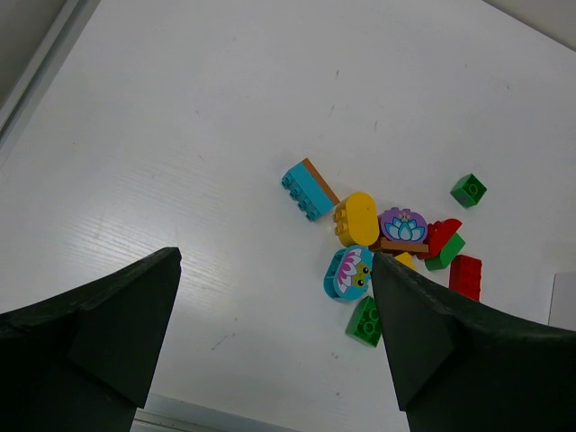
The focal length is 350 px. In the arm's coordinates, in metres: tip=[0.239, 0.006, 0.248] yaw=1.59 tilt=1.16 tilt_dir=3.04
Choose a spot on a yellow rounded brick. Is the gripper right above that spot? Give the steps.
Yellow rounded brick: pixel (355, 213)
Where the gripper would land: (219, 289)
Error right in the picture ≈ 0.143 m
Error up in the picture ≈ 0.086 m
Picture right, in the arm's axes = (cos(yaw), sin(yaw)) = (cos(1.59), sin(1.59)) = (-0.019, 1.000)
Picture up, in the arm's axes = (-sin(yaw), cos(yaw)) = (-1.000, -0.019)
Move = error right × picture right + error up × picture up = 0.143 × (-0.019, 1.000) + 0.086 × (-1.000, -0.019) = (-0.089, 0.141) m
Target = tip + move = (0.239, 0.006) + (-0.089, 0.141) = (0.150, 0.147) m
Length of the move = √((-0.089)² + 0.141²) = 0.167 m
Lined up (within 0.02 m)? 0.167 ≥ 0.02, so no
